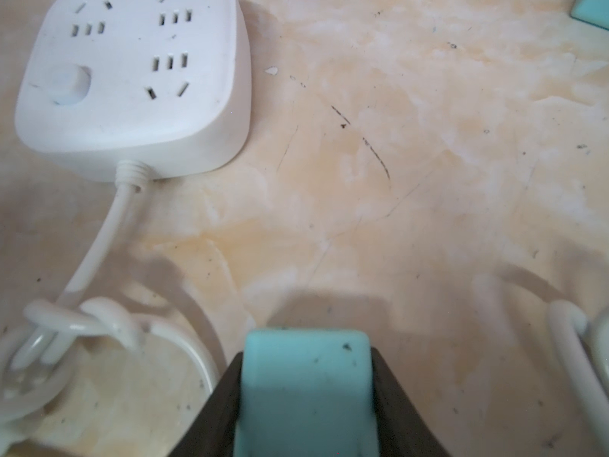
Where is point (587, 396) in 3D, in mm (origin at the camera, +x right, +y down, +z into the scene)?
(96, 53, 89)

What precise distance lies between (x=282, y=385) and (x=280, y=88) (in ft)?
0.425

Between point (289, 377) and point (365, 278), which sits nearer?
point (289, 377)

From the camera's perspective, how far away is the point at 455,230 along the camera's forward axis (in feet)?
0.366

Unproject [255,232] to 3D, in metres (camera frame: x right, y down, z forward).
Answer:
(-0.022, 0.002, 0.117)

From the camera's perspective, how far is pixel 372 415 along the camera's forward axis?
7.5cm

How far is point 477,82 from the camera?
131mm

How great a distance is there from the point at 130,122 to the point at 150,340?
0.084 m

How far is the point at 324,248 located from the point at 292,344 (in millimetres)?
44

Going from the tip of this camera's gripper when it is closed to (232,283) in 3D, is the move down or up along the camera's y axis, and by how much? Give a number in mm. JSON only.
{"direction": "up", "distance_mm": 26}

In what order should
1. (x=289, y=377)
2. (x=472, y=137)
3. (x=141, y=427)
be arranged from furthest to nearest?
(x=472, y=137), (x=141, y=427), (x=289, y=377)

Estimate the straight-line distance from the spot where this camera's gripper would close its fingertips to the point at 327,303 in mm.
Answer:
25

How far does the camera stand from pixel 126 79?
10.6 centimetres

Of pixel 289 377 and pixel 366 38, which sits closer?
pixel 289 377

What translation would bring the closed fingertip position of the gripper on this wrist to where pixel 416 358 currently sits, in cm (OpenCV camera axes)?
(4.5, -0.2, 0.4)

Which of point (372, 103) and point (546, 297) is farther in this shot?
point (372, 103)

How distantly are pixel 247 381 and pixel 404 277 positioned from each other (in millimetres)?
70

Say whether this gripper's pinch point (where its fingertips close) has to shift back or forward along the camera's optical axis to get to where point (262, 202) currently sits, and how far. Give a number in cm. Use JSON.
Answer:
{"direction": "forward", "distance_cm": 2.5}

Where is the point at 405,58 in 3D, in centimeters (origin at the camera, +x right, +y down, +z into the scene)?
(5.5, -8.7, 13.8)

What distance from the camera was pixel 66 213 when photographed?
0.125m

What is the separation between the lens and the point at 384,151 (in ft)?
0.406

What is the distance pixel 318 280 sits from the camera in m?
0.109

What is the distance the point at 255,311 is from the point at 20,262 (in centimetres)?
11.7

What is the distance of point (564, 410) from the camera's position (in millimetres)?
93

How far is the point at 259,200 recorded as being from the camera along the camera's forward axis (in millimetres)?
121

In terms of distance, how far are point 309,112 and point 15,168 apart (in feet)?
0.526

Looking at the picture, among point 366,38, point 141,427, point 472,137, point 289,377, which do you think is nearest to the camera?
point 289,377
